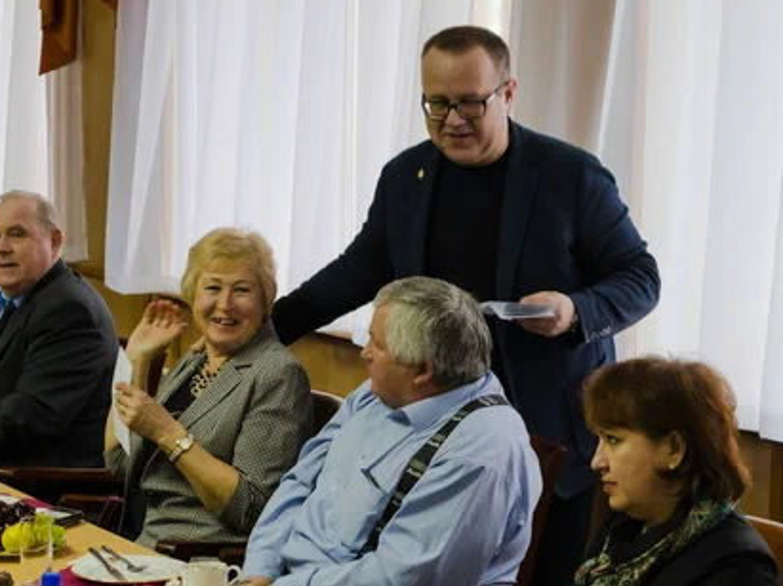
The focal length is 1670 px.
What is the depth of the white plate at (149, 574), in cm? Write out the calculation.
Edge pixels: (70, 567), (180, 570)
Physical span ~ 19.1 cm
Span in the image = sqrt((180 - 70)**2 + (570 - 567)**2) = 110 px
Distance = focal length * physical span / span in the image = 1670 * 19.1 / 110 = 290.0 cm
